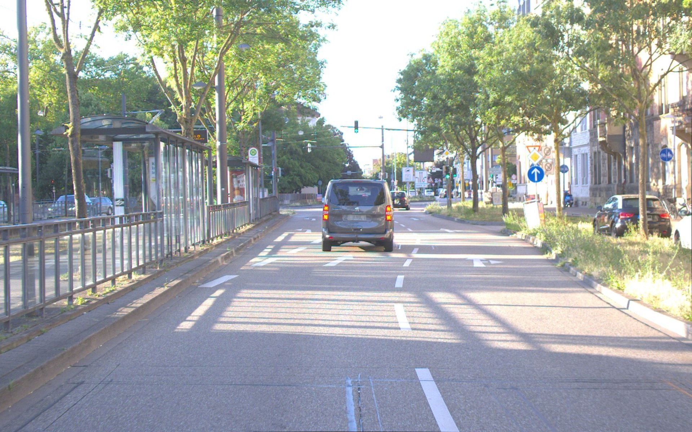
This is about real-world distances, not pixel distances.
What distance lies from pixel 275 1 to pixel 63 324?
18.7 metres

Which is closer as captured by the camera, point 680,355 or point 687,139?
point 680,355

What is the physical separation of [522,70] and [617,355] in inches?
1347

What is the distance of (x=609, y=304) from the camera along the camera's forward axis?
16727 millimetres

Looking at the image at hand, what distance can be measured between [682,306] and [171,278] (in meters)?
7.89

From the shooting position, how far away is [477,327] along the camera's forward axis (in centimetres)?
1415

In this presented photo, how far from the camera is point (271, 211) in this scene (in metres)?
55.9

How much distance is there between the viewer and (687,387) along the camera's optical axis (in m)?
9.93

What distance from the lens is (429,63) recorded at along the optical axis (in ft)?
219

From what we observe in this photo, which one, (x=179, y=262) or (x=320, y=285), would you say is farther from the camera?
(x=179, y=262)

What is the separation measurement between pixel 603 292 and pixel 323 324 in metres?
6.11

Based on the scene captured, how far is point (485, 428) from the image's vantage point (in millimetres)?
8123

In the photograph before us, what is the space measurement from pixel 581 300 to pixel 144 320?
6.47 m

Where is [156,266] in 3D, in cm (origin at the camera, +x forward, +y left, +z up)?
(2019, 307, -90)

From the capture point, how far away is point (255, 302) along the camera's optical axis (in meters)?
16.7

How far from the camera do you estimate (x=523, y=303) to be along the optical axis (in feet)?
55.3

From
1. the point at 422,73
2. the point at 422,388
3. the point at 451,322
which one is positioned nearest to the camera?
the point at 422,388

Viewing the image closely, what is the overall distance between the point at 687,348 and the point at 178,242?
13.1 metres

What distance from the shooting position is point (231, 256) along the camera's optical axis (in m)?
26.7

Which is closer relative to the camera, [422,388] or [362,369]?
[422,388]

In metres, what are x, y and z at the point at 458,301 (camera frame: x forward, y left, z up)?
(17.04, -1.58, -1.24)

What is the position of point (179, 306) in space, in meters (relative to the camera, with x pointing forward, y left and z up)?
(15.96, 2.12, -1.22)

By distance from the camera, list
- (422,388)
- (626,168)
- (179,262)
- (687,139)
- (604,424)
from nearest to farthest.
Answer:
(604,424), (422,388), (179,262), (687,139), (626,168)
